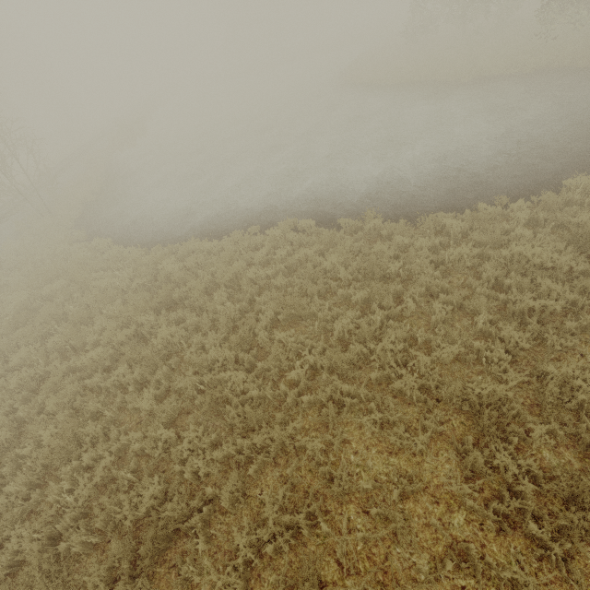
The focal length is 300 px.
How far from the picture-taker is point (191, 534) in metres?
4.37

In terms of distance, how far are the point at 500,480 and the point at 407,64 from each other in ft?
94.5

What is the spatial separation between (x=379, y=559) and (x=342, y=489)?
0.84 meters

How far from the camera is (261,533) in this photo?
3908 mm

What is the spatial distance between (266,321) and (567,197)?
803 cm

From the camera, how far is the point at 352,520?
409 cm

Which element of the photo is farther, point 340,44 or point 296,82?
point 340,44

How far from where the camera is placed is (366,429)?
4.90 m

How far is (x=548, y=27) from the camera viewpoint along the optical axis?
15430 mm

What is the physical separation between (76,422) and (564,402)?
27.9 ft

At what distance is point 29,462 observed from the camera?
602cm

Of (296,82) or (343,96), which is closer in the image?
(343,96)

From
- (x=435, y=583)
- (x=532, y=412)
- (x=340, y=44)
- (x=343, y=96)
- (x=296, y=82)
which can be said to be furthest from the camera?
(x=340, y=44)

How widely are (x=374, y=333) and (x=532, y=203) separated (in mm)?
6109

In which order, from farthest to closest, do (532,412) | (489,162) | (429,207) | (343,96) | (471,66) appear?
(343,96) → (471,66) → (489,162) → (429,207) → (532,412)

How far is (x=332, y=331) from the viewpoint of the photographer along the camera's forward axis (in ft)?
21.1

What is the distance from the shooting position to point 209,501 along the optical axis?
470 cm

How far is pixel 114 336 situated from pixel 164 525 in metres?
4.73

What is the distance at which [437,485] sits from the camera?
4141mm

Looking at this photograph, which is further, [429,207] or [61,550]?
[429,207]

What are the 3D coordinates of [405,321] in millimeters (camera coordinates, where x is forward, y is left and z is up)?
(5770, -2155, -514)
